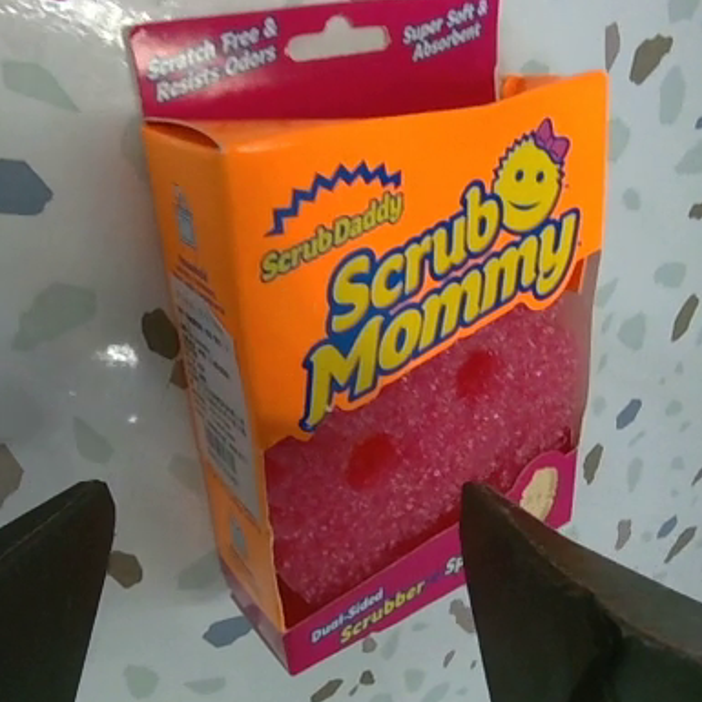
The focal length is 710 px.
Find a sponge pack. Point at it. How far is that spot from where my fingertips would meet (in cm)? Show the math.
Where the fingertips would meet: at (282, 499), depth: about 14.8 cm
Sponge pack: at (380, 216), depth: about 14.1 cm
Forward = object depth - fingertip depth = 14.1 - 14.8 = -0.7 cm
Right of the fingertips: about 2.0 cm
Down from the fingertips: about -5.7 cm
Straight-line distance = sqrt(forward^2 + right^2 + down^2) = sqrt((-0.7)^2 + 2.0^2 + (-5.7)^2) = 6.1 cm
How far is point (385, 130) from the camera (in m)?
0.133
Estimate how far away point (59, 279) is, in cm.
15.3
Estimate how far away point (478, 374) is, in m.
0.177
